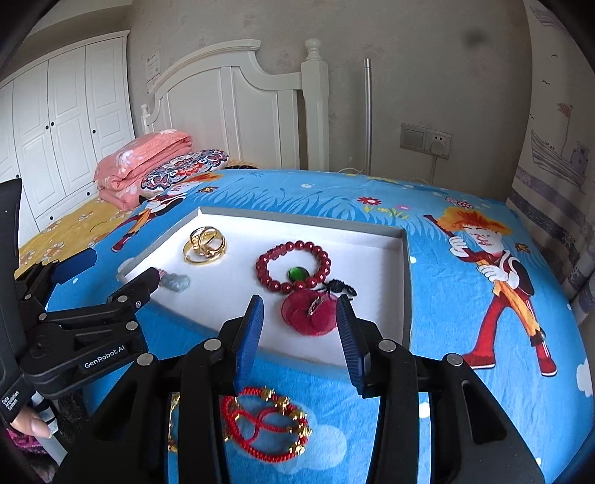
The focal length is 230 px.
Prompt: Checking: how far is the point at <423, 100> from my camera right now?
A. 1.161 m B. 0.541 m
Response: B.

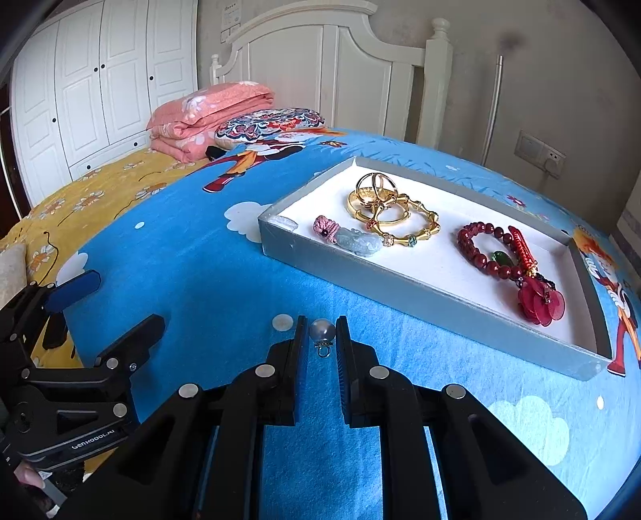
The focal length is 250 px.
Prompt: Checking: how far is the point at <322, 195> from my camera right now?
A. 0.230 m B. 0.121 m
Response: A.

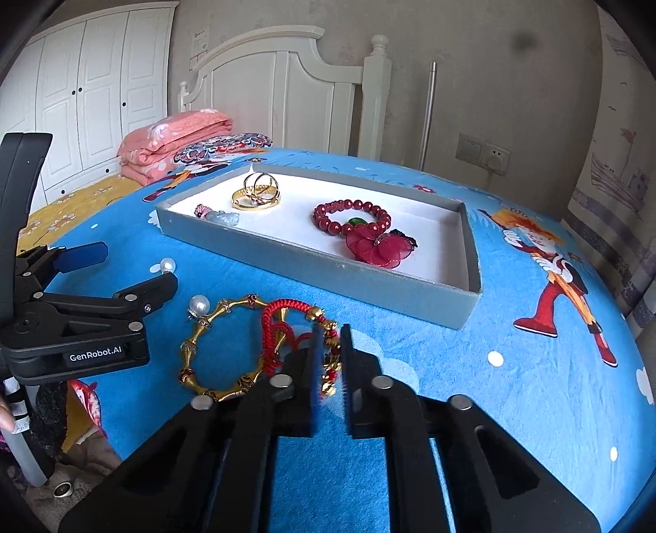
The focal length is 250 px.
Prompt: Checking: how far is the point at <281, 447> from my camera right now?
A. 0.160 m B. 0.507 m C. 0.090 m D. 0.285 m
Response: C.

